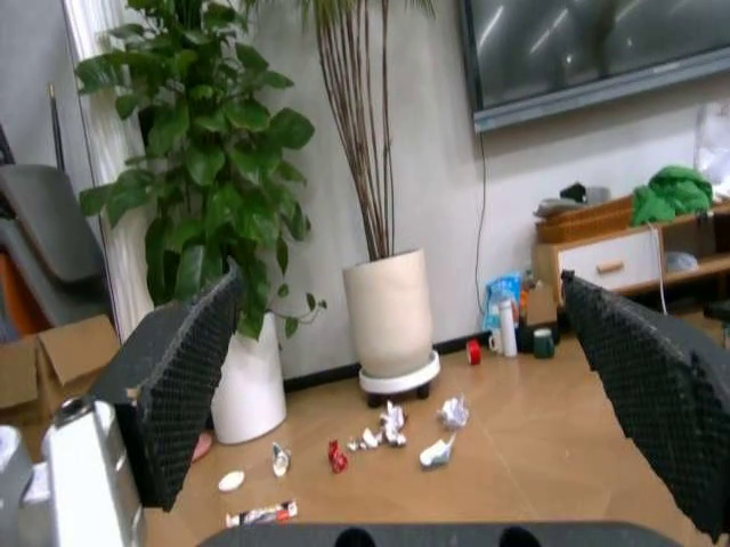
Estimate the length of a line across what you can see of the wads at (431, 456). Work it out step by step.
Actual span ≈ 11.4 cm
Endpoints: (419, 463), (453, 446)
Span in pixels = sqrt((453 - 419)^2 + (463 - 446)^2) = 38 px
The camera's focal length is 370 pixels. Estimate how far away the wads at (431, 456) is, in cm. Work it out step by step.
Depth = focal length * actual span / span in pixels = 370 * 11.4 / 38 = 111.0 cm
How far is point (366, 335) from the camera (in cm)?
163.9
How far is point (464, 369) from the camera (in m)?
1.839
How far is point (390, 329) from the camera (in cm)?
159.3
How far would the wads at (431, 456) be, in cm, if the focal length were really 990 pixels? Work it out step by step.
Depth = focal length * actual span / span in pixels = 990 * 11.4 / 38 = 297.0 cm
